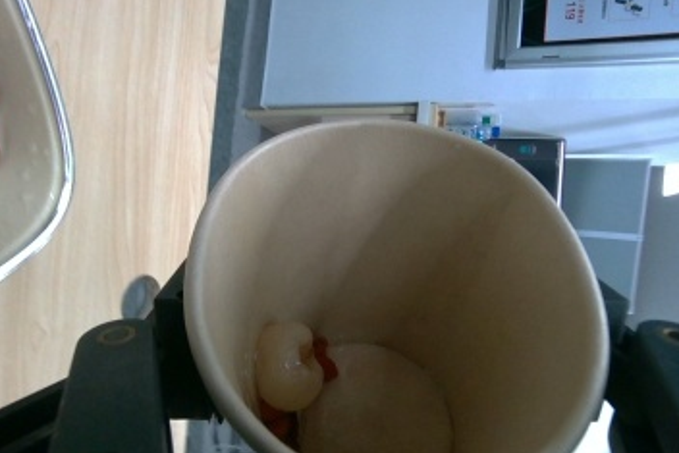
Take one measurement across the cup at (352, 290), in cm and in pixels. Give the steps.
Real size ≈ 7.0 cm
Endpoints: (186, 290), (598, 290)
Size in the image = 598 - 186 = 412 px
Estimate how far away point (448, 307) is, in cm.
12.4
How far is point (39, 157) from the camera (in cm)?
16.1
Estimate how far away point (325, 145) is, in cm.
9.6
